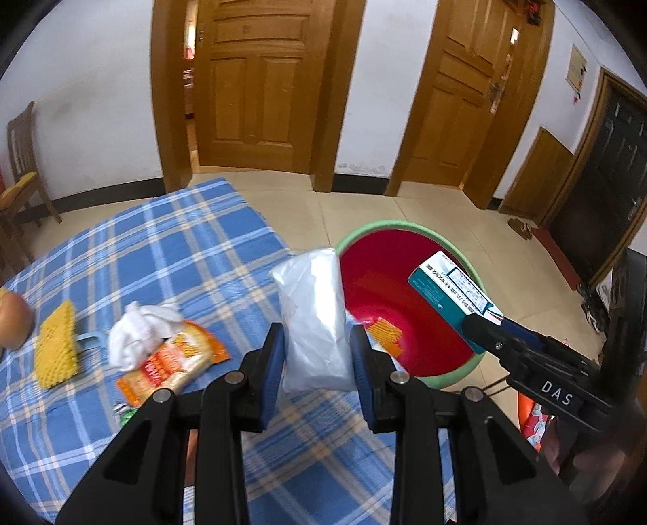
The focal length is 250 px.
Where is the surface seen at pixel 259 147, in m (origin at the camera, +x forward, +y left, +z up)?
(1.391, 0.381, 0.746)

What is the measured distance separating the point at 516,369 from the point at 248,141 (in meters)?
1.633

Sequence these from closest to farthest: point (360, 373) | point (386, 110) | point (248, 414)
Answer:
point (248, 414)
point (360, 373)
point (386, 110)

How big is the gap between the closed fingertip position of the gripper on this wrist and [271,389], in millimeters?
55

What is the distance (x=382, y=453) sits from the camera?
154mm

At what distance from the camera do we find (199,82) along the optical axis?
105.2cm

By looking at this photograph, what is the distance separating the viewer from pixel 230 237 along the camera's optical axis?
29.5cm

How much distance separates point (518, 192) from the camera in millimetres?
1532

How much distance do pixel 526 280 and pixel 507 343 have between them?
1615mm

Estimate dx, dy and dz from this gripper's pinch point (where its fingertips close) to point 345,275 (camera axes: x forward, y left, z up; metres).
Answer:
(0.264, -0.041, 0.022)

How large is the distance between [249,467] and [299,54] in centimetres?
152.3

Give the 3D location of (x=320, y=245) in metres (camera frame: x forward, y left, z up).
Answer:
(1.122, 0.000, 0.097)

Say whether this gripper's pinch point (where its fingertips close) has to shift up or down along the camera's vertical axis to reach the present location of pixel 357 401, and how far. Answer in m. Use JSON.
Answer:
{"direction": "down", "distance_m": 0.077}

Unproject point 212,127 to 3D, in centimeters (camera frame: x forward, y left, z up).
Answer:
(128.8, 68.7, 88.4)

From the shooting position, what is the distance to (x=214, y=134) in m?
1.321

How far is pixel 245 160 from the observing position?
1455 mm

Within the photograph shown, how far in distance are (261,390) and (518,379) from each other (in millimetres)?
126

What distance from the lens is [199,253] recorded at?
270mm

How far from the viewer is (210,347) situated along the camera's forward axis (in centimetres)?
18.1

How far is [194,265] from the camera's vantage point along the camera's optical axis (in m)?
0.256

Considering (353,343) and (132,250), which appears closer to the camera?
(353,343)

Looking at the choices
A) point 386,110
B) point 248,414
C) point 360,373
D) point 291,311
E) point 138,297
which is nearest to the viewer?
point 248,414

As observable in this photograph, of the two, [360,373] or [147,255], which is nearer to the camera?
[360,373]

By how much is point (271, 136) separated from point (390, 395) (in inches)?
61.59

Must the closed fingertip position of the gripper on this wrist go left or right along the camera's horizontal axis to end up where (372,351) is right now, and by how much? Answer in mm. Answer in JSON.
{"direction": "right", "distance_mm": 20}

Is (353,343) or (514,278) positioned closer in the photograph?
(353,343)

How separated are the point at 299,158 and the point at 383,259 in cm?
125.8
